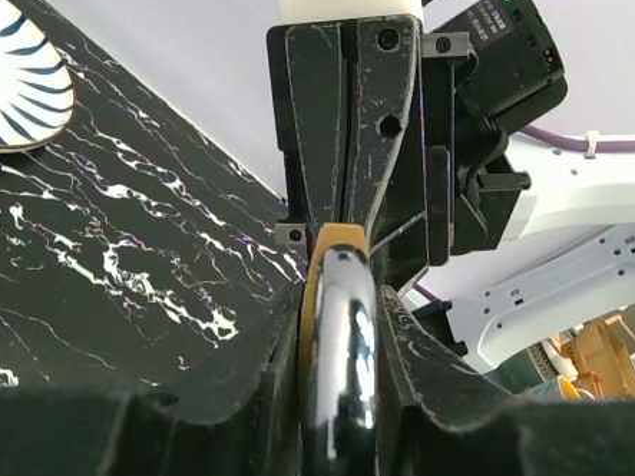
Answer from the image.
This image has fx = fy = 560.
### Camera distance of the spot at x=13, y=316?
Looks like 37.8 centimetres.

### How far is the spot at x=56, y=373 from me, looking through this camera?
Its depth is about 37.8 centimetres.

### Where along the depth axis is the spot at x=347, y=377, counting from the camera?
It's roughly 9.4 centimetres from the lens.

### Distance of the spot at x=572, y=37 from the lens?
About 63.6 centimetres from the camera.

### Of the spot at x=291, y=261 and the spot at x=278, y=37, which is a longer way from the camera?
It would be the spot at x=291, y=261.

### What depth does the camera see the spot at x=238, y=165 at?
It's 70.2 centimetres away.

### Q: distance between the spot at x=291, y=261 and the spot at x=347, y=377?
Looks like 57.8 centimetres.

